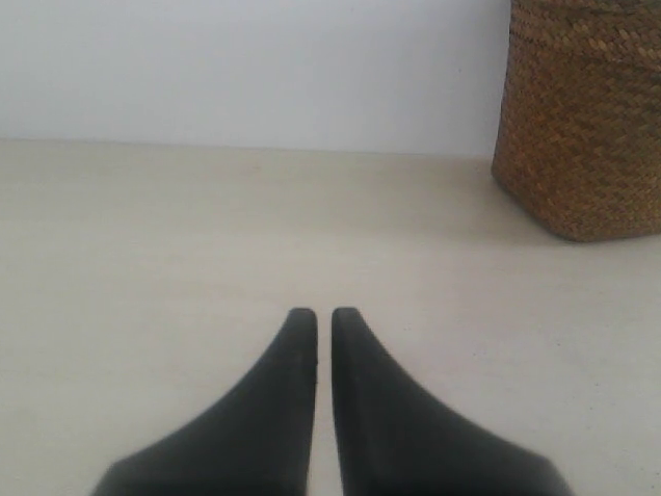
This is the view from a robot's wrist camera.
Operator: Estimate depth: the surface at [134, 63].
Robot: 62.9cm
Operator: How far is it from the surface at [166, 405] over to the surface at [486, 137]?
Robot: 51.0cm
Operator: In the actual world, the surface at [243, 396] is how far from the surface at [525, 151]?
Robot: 48.7cm
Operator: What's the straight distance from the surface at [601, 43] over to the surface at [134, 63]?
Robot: 51.4cm
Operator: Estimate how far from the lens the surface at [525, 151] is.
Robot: 50.8cm
